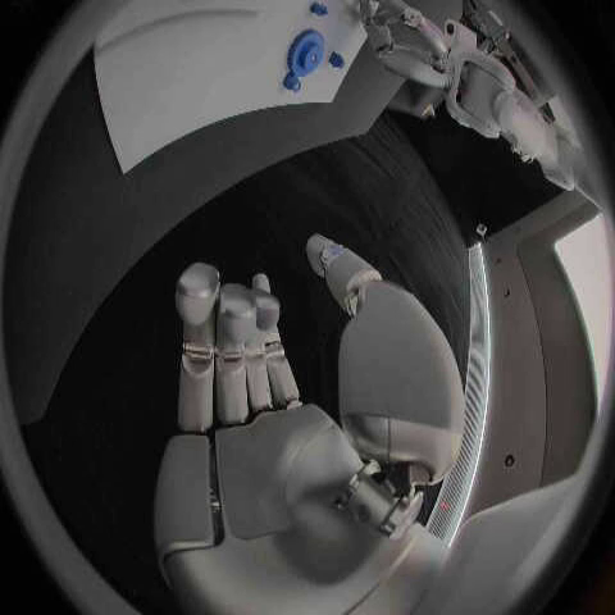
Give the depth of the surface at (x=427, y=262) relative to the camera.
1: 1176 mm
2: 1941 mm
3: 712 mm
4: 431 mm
1: 1176 mm
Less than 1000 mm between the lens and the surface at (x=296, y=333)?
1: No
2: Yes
2: Yes
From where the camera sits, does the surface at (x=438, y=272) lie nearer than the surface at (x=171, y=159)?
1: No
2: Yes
1: No
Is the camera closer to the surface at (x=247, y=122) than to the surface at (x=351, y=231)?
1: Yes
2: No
1: Yes
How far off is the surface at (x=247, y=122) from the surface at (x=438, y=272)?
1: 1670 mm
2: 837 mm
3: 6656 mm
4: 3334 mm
1: 1670 mm
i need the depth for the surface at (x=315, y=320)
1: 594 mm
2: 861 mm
1: 594 mm
